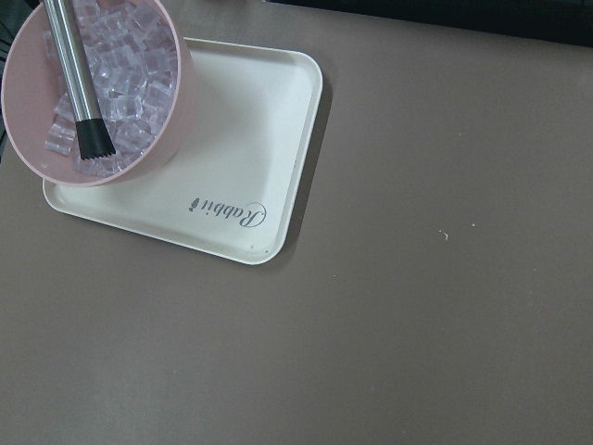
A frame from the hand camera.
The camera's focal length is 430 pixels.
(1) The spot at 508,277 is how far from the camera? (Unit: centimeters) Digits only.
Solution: 38.3
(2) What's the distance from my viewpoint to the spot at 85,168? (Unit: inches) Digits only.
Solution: 17.3
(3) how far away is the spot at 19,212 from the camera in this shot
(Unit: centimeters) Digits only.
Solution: 53.3
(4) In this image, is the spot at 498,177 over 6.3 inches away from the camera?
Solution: Yes
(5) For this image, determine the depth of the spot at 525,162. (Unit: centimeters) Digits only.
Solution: 38.4
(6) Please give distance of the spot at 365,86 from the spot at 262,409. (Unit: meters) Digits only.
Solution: 0.340
